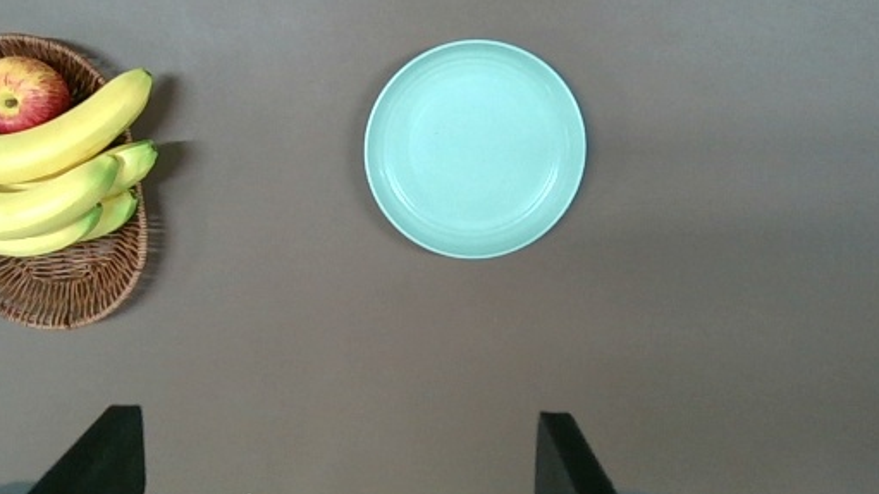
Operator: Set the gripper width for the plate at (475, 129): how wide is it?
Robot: Somewhere near 20.0 cm.
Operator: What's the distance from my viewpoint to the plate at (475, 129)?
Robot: I'd say 61.8 cm.
